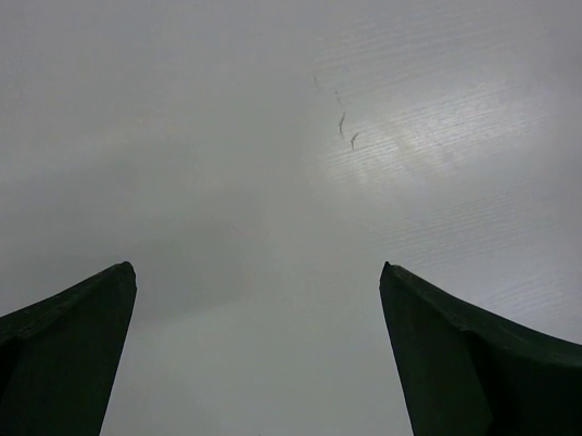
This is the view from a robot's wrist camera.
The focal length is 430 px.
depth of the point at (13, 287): 14 inches
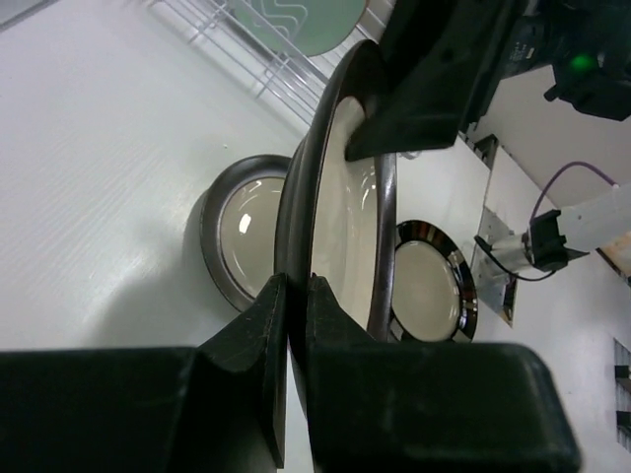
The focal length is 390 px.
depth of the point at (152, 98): 18 inches
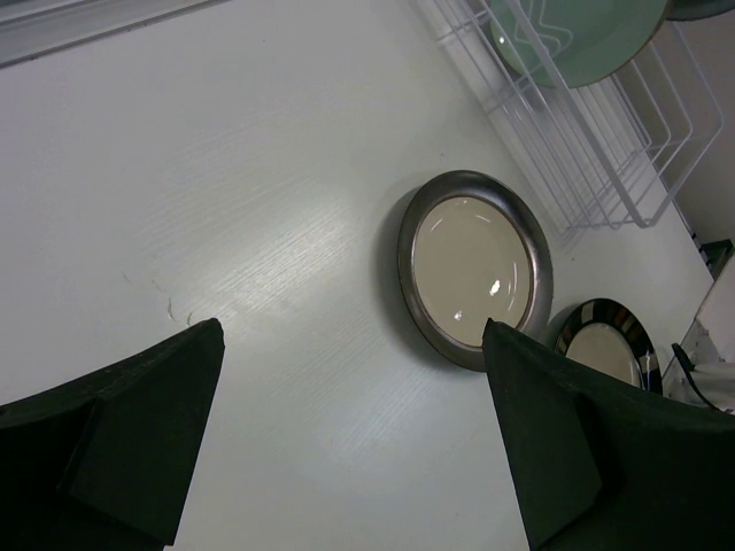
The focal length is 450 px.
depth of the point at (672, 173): 31 inches
